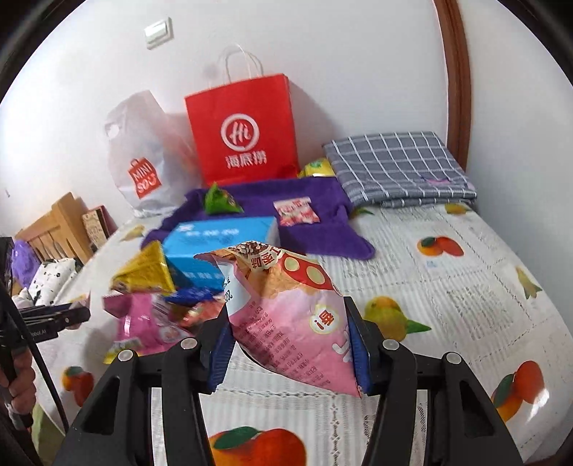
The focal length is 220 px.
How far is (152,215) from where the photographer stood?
536mm

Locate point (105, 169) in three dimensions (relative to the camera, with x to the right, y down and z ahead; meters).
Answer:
(-0.675, -0.247, 0.601)

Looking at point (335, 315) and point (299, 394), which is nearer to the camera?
point (335, 315)

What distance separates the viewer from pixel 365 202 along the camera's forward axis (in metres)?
0.387

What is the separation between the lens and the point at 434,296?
8.16 inches

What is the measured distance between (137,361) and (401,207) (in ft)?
1.464

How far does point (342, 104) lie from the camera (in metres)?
0.493

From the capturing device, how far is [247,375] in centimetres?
16.7

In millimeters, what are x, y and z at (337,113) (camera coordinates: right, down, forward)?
(129, -309, 508)

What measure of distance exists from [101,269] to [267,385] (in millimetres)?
424

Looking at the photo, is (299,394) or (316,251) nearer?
(299,394)

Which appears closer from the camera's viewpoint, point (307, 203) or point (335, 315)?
point (335, 315)

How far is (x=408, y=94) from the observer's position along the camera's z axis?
1.478ft

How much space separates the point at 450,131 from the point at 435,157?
0.473 ft

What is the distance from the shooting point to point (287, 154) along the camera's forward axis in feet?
1.552

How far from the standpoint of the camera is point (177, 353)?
0.063m

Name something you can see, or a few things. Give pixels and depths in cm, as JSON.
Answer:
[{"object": "small red-white packet", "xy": [295, 212], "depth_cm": 38.1}, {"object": "white plastic bag", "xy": [144, 157], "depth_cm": 43.7}, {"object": "green packet", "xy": [219, 200], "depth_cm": 43.3}, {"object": "red paper bag", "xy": [246, 132], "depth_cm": 44.5}, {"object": "purple towel", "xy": [334, 230], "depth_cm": 29.3}, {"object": "folded grey checked cloth", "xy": [398, 168], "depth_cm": 45.1}]

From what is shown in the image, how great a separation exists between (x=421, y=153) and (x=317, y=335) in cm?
56.4
